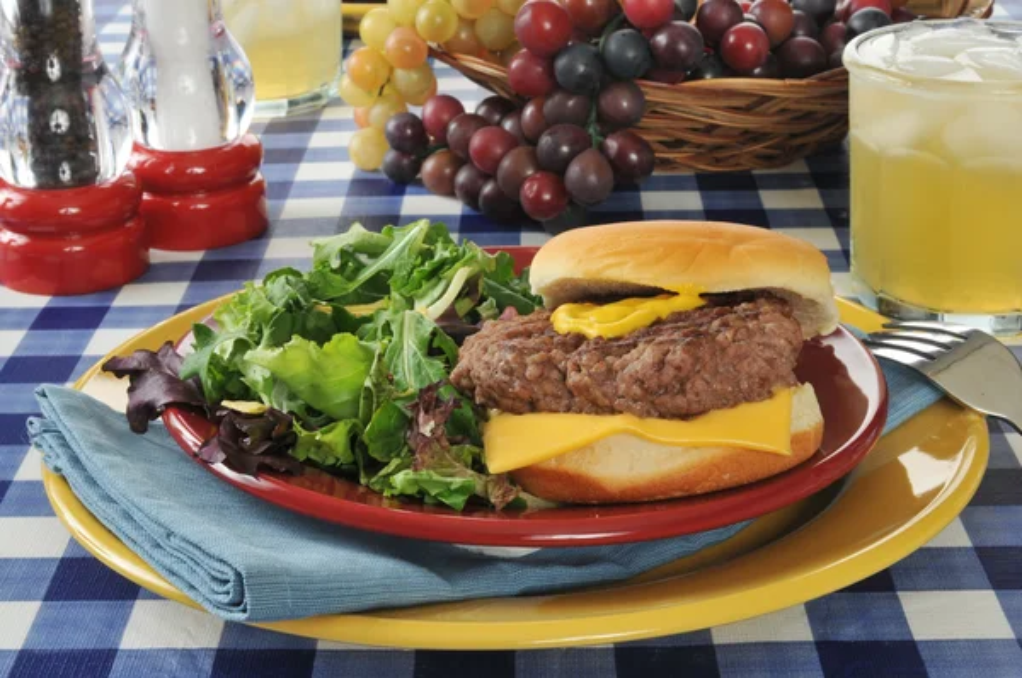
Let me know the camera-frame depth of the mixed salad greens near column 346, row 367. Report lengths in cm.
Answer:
approx. 68.8 cm
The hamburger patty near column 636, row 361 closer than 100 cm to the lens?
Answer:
yep
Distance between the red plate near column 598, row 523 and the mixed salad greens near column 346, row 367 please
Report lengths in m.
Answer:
approx. 0.120 m
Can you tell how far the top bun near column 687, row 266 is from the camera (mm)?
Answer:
approx. 679 mm
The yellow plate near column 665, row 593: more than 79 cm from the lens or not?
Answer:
nope
